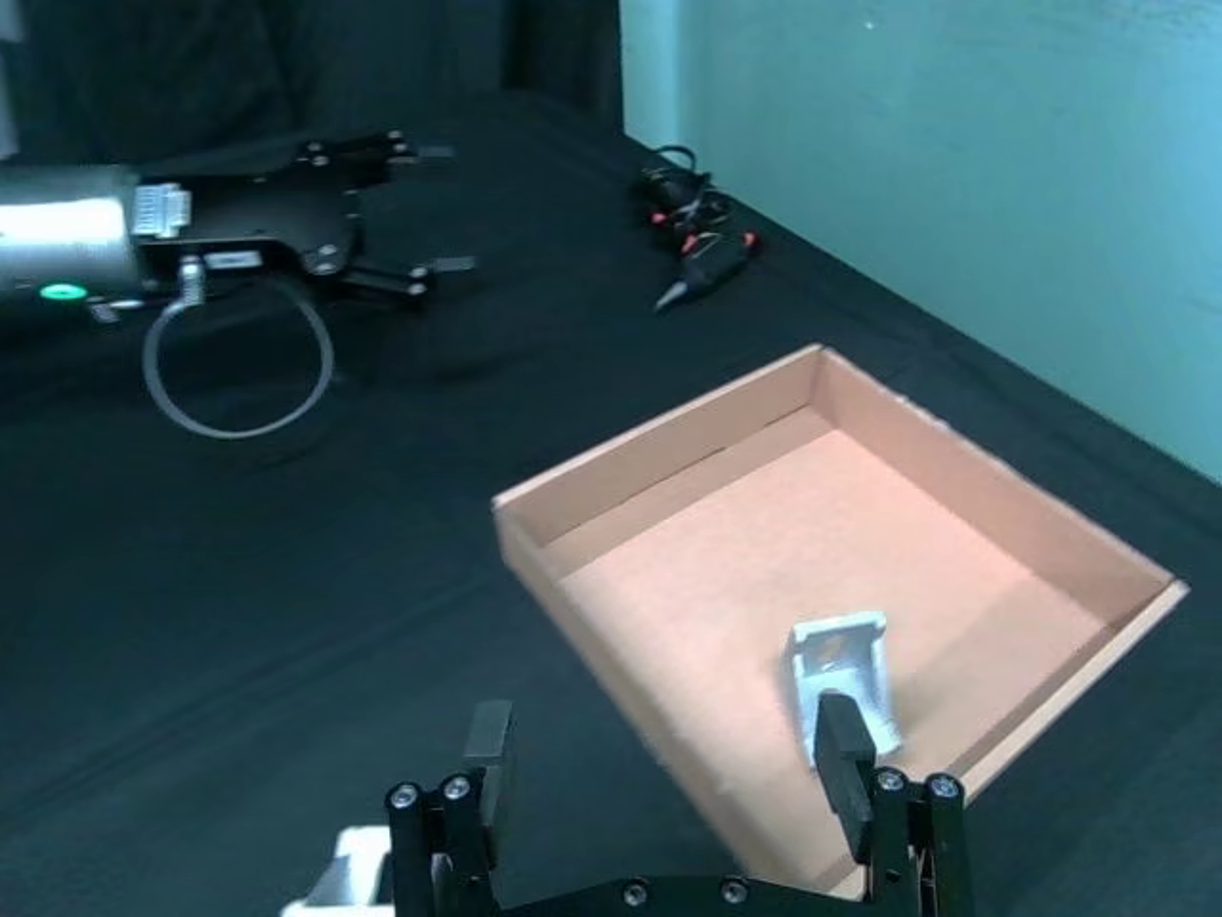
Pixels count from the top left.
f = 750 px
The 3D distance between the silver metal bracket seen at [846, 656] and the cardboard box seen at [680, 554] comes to 9.2 centimetres.
